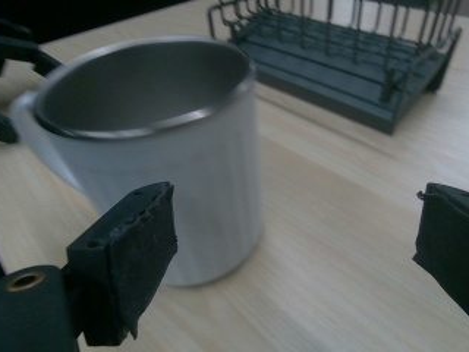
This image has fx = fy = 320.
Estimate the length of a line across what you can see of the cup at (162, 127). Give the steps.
True size ≈ 12.0 cm
Edges: (88, 53), (260, 223)
Apparent size = √((260 − 88)² + (223 − 53)²) = 242 px
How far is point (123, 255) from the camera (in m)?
0.064
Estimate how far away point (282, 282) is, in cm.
17.2
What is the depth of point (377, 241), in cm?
18.8
